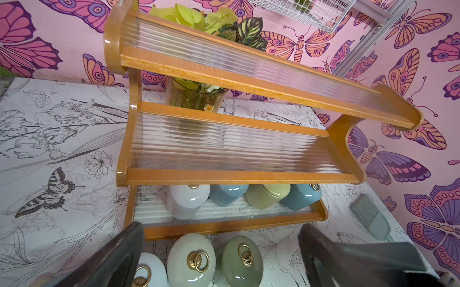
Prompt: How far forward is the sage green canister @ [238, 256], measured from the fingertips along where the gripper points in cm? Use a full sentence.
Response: The forward offset of the sage green canister @ [238, 256] from the gripper's fingertips along the approach axis is 9 cm.

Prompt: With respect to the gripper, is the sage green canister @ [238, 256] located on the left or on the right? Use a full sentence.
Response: To reach the sage green canister @ [238, 256], the hand has to go right.

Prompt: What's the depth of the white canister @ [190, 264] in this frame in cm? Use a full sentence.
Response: As far as I can tell, the white canister @ [190, 264] is 23 cm from the camera.

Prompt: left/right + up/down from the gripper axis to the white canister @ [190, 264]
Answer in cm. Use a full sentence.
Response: It's 5 cm left and 17 cm down in the gripper's frame.

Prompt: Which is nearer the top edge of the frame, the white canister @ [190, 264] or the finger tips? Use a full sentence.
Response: The finger tips are nearer the top of the frame than the white canister @ [190, 264].

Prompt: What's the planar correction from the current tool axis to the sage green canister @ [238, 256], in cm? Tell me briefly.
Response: Move 3 cm right and 18 cm down.

